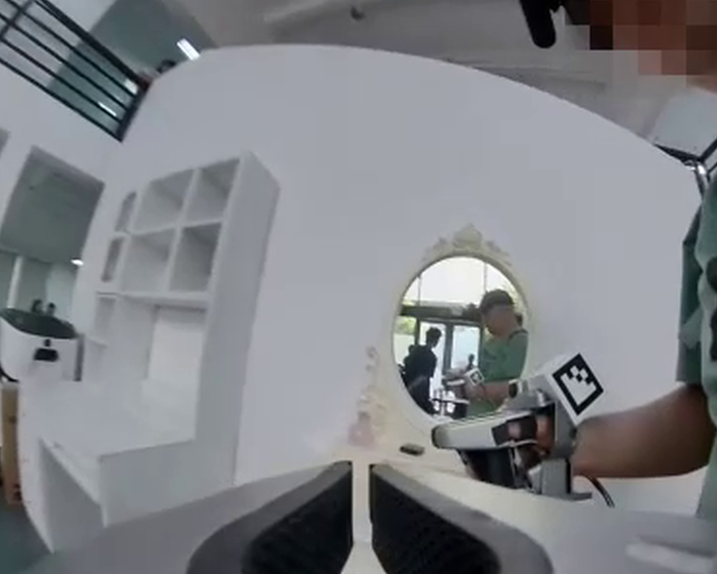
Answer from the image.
Please report the distance between the lens and the surface at x=403, y=453. Report lengths in centimeters. Round it. Number only.

79

Where along the depth axis is the surface at x=222, y=205, counting from the camera? Report lengths in centimeters. Round it. Number only.

134

Depth check: is the surface at x=116, y=266 in front of the surface at x=162, y=118 from the camera's point of view? True or false?

true

Any idea how far the surface at x=608, y=374 is from the surface at x=222, y=205? Report lengths in centimeters. Round it. Number only.

172

Let me know the depth of the surface at x=608, y=374. Report lengths in centimeters. Round it. Number only.

74

Can you tell how far the surface at x=216, y=372 is from the camera? Report lengths in centimeters. Round it. Number only.

100

From this vantage point, how far off is the surface at x=382, y=245? Report lengths in centimeters. Round it. Number only.

111

What's the spatial distance between the surface at x=403, y=453 and the surface at x=216, y=372? Report lengths in centimeters. Round it. Number only.

73

